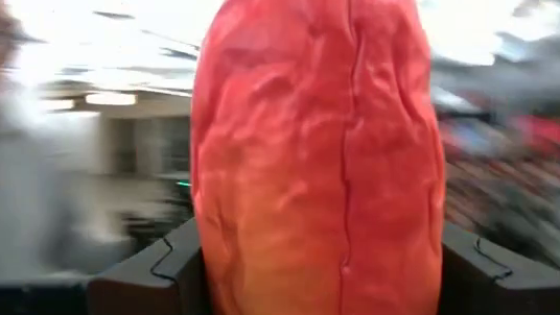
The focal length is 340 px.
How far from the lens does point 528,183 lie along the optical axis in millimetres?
1866

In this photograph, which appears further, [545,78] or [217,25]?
[545,78]

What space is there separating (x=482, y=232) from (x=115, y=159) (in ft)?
13.016

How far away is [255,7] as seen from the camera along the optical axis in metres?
0.062

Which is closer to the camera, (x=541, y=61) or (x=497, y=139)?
(x=497, y=139)

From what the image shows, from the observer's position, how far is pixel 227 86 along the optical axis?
64mm

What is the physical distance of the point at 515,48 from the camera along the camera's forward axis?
11.273 ft

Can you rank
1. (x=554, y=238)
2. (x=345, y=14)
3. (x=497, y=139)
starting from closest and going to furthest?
(x=345, y=14) < (x=554, y=238) < (x=497, y=139)

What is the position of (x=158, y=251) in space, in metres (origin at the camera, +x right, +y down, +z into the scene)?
(-0.025, 0.019, 0.068)

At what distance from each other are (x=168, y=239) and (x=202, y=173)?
0.019 m

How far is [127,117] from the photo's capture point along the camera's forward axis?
429.0 centimetres

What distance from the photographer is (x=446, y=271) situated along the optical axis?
7.0cm

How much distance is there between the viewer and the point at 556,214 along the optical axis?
1.775m

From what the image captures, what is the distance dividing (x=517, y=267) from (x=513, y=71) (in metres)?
4.198

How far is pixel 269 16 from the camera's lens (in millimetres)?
61

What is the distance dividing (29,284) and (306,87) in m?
0.047

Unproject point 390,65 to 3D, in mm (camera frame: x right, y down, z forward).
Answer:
(20, -17, 61)

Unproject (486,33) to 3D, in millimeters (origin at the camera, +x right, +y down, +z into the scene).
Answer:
(2161, -1299, 3525)

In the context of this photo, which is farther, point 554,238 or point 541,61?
point 541,61

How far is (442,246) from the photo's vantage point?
0.071 meters

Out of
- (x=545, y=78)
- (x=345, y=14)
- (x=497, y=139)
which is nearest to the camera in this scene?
(x=345, y=14)

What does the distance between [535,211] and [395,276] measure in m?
2.231

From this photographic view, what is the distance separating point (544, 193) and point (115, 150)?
424.6cm
